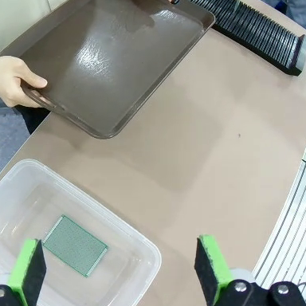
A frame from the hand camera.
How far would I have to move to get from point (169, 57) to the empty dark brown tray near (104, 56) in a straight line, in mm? 128 mm.
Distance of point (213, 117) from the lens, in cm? 69.9 cm.
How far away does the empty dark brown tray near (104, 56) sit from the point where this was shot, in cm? 53.4 cm.
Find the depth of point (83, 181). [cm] 60.2 cm.
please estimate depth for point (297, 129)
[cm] 73.1 cm.
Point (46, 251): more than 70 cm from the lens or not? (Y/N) N.
